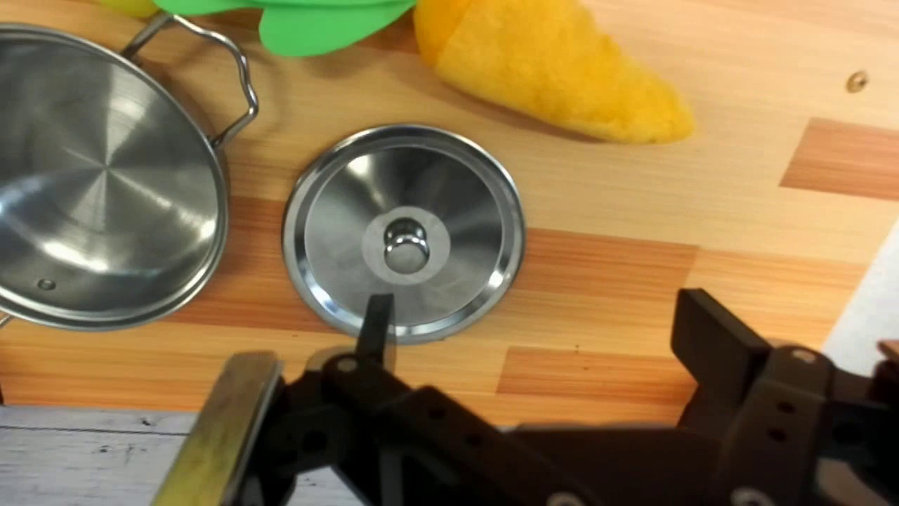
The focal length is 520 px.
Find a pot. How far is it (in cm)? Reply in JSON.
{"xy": [106, 175], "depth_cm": 18.3}
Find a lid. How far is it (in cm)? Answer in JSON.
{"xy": [407, 239], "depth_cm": 21.1}
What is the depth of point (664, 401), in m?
0.27
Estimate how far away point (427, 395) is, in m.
0.10
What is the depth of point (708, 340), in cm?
13.7
